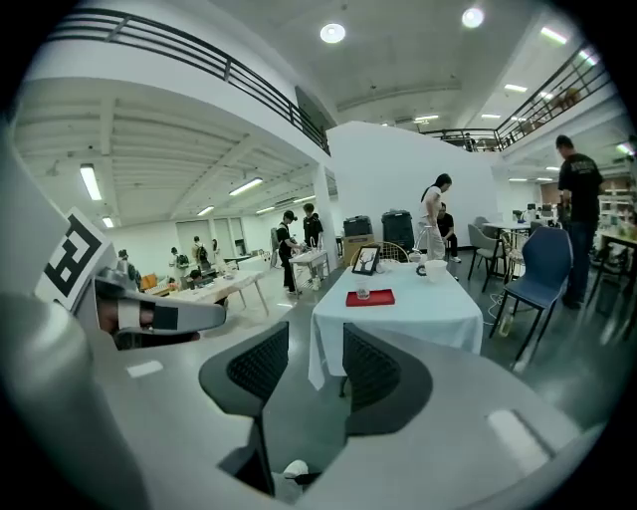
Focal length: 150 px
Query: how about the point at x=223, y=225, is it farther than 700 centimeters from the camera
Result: No.
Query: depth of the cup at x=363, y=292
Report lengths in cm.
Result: 60.0
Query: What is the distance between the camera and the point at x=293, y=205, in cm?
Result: 553.0
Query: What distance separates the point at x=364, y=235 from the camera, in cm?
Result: 280.6
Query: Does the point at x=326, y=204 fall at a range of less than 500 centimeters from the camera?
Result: Yes.
